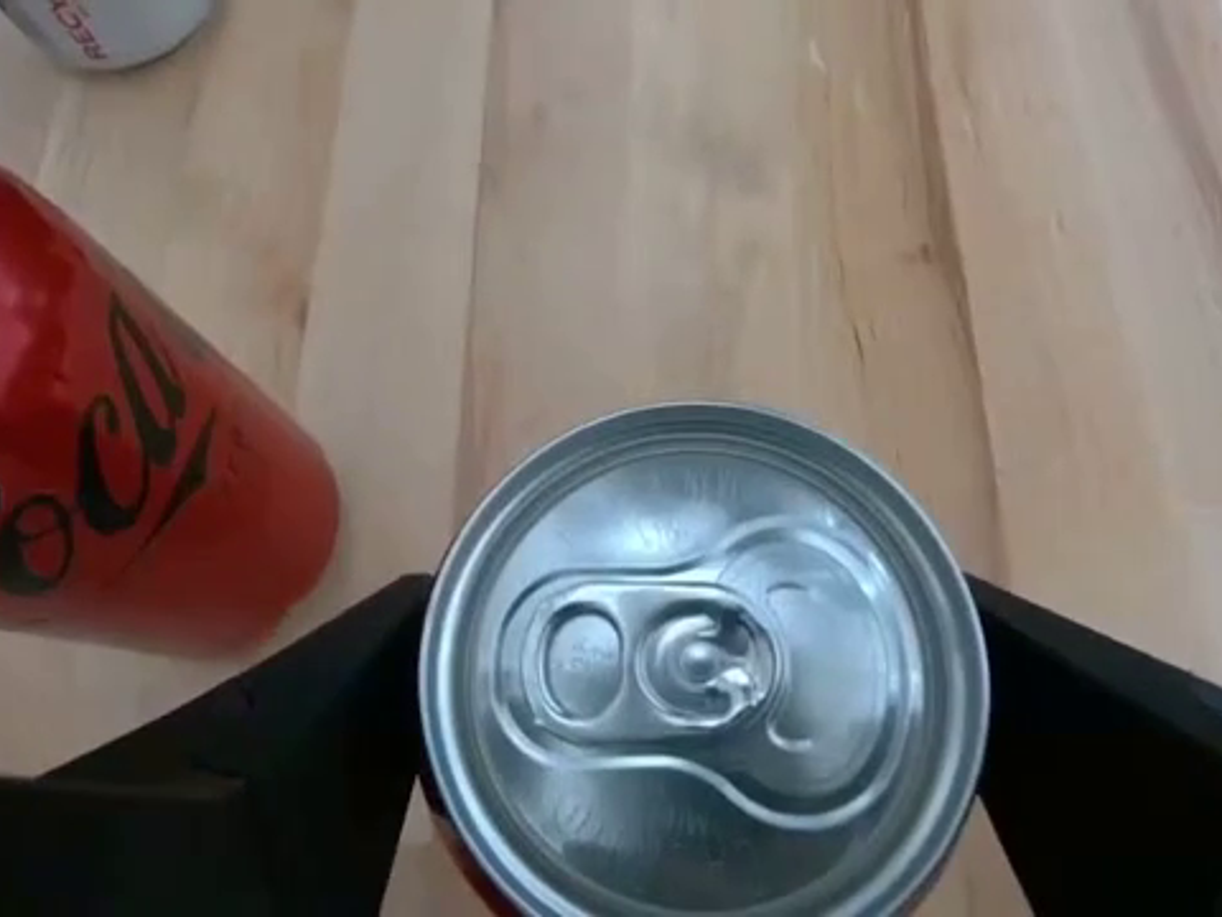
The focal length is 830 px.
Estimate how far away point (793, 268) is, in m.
0.232
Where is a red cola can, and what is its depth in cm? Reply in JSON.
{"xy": [72, 487], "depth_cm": 11.5}
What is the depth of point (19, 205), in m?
0.110
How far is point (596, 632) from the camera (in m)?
0.081
